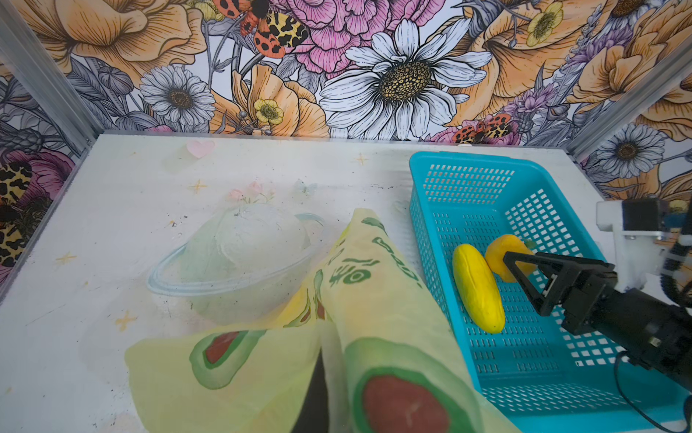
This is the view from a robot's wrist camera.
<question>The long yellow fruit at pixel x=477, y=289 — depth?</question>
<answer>Measured from the camera, the long yellow fruit at pixel x=477, y=289 is 14.9 in away.</answer>
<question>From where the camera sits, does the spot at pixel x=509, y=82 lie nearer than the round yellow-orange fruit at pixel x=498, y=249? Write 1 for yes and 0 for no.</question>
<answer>0</answer>
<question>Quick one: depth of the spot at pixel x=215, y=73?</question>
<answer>The camera is separated from the spot at pixel x=215, y=73 by 17.5 in.</answer>
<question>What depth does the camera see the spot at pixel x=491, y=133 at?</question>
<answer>In camera coordinates, the spot at pixel x=491, y=133 has a depth of 25.8 in.</answer>
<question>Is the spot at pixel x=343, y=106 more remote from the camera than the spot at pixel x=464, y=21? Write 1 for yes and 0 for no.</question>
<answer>1</answer>
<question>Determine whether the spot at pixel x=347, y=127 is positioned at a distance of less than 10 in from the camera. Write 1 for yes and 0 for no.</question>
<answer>0</answer>
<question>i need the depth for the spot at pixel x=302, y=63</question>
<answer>The range from the camera to the spot at pixel x=302, y=63 is 17.7 in.</answer>
